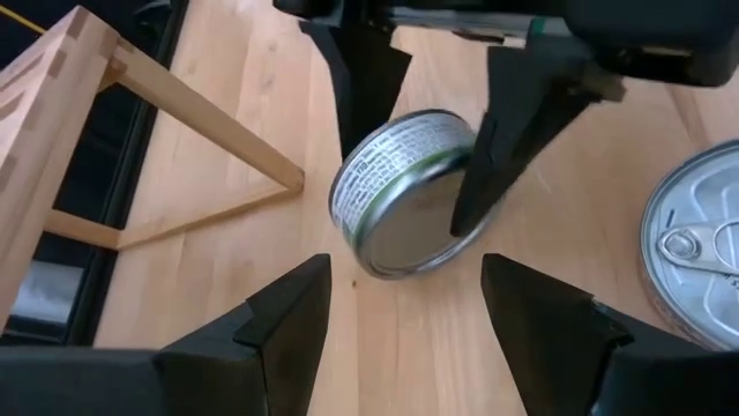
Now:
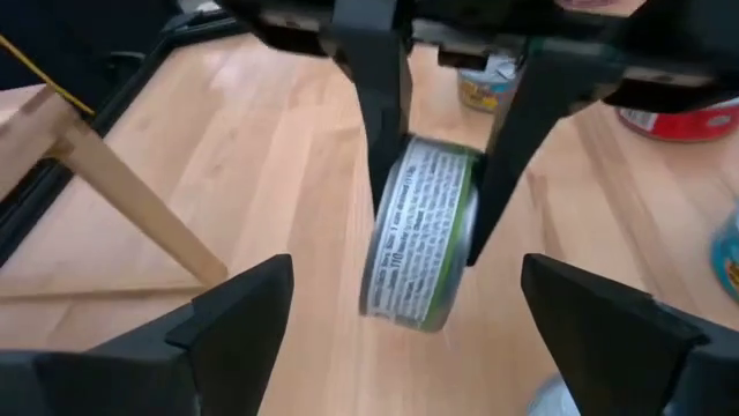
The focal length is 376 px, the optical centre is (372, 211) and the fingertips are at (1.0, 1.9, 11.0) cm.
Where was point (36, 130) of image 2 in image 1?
[88, 52]
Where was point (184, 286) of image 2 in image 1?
[271, 193]
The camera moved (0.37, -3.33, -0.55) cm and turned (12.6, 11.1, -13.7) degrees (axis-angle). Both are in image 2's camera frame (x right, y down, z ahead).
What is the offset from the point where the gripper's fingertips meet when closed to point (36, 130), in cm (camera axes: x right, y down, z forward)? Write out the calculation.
In image 1: (88, 52)
Lens distortion: small
With the camera's turn undone = (88, 52) rotated by (-12.6, -11.1, 13.7) degrees = (32, 50)
Parallax in y = 50 − 130 = -80 px
Pixels from centre = 50 − 211 = -161 px
Depth = (focal length × move down − pixels from centre × move ahead) / parallax = (376 × (-3.33) − (-161) × (-0.55)) / (-80) = (-1252.08 − 88.55) / (-80) = -1340.63 / (-80) = 16.8 cm
Right of the camera ≈ -15.3 cm
Down from the camera ≈ -3.7 cm
From the fingertips = (right, down, depth) − fingertips = (-15.3, -3.7, 16.8) − (1.0, 1.9, 11.0) = (-16.3, -5.6, 5.8) cm
Is that point where the fingertips would close? no
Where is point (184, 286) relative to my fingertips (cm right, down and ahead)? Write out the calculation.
In image 1: (271, 193)
Lens distortion: small
With the camera's turn undone = (271, 193) rotated by (-12.6, -11.1, 13.7) degrees = (185, 243)
Parallax in y = 243 − 286 = -43 px
Pixels from centre = 243 − 211 = 32 px
Depth = (focal length × move down − pixels from centre × move ahead) / parallax = (376 × (-3.33) − 32 × (-0.55)) / (-43) = (-1252.08 − (-17.6)) / (-43) = -1234.48 / (-43) = 28.7 cm
Right of the camera ≈ -14.6 cm
Down from the camera ≈ 5.7 cm
From the fingertips = (right, down, depth) − fingertips = (-14.6, 5.7, 28.7) − (1.0, 1.9, 11.0) = (-15.6, 3.8, 17.7) cm
Is that point where the fingertips would close? no
